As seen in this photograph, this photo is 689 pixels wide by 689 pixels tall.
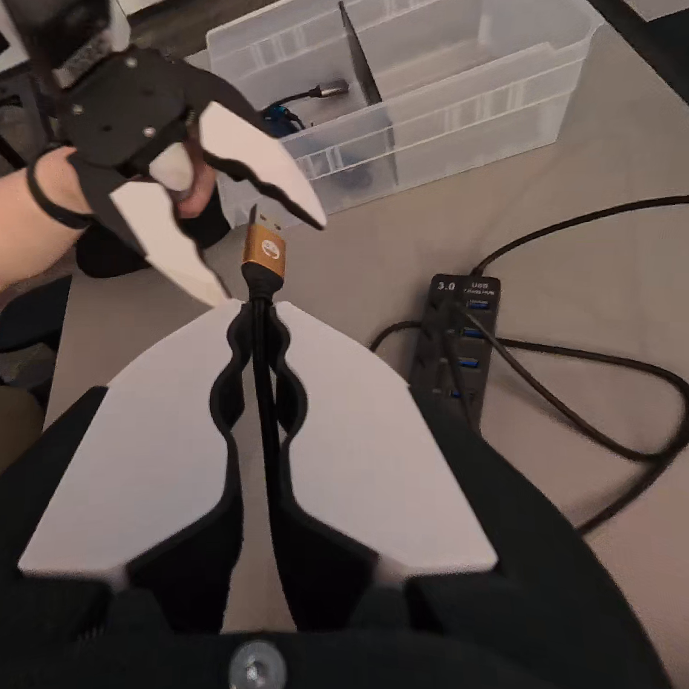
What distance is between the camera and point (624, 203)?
39.9 centimetres

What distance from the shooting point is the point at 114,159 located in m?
0.24

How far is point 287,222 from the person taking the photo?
17.75 inches

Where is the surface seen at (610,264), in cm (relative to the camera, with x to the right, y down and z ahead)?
(17.9, -5.7, 37.6)

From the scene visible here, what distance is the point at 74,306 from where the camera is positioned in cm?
46.2

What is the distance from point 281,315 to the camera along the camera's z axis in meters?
0.12

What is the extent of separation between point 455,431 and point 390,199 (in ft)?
1.27

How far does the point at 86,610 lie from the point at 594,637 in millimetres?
60

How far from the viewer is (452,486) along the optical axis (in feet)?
0.26

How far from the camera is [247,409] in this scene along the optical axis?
0.37 m

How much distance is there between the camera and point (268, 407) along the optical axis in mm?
136

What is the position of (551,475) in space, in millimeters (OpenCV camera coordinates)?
(116, 76, 314)

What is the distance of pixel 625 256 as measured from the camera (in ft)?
1.24

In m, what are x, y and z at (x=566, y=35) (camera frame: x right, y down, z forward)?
(0.156, -0.226, 0.382)

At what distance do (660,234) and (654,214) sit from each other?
1.9 cm
